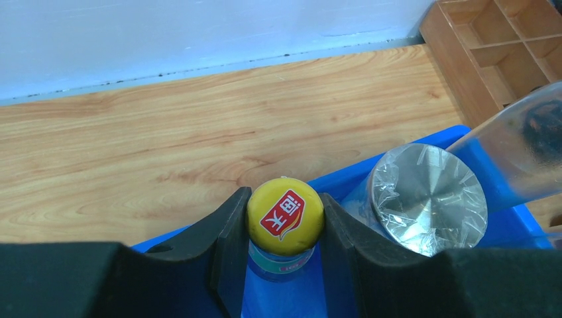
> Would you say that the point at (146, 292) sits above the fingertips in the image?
no
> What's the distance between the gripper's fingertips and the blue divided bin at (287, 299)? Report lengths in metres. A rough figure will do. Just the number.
0.17
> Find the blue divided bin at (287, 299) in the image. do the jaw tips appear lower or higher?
higher
